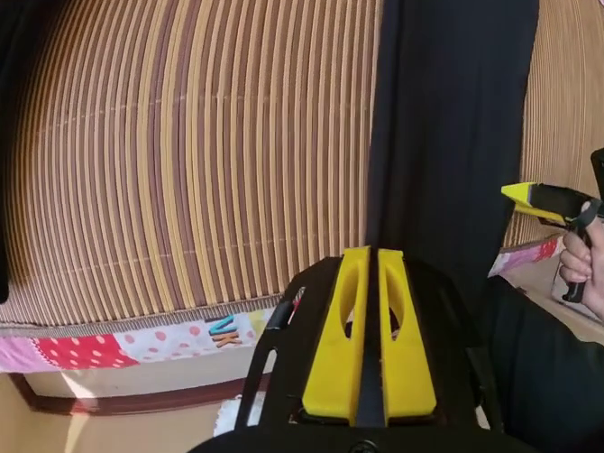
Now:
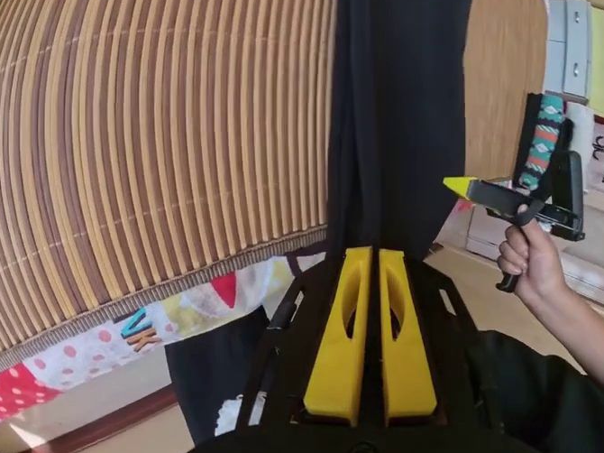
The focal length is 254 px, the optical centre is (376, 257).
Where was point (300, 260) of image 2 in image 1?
hidden
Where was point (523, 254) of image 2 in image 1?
moved
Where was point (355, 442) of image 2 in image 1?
on the gripper
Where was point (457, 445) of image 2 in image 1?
on the gripper
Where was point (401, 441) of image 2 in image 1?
on the gripper
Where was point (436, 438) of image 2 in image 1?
on the gripper
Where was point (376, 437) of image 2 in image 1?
on the gripper
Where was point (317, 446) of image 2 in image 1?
on the gripper
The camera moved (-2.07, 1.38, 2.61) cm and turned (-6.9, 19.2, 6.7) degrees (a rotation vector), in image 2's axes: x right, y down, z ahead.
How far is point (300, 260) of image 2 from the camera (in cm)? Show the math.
Same point in image 1: hidden, so can't triangulate
Depth by eye ≈ 25.2 cm
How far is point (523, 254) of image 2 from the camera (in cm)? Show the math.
Same point in image 1: it moved, so can't triangulate
Depth by eye ≈ 27.3 cm
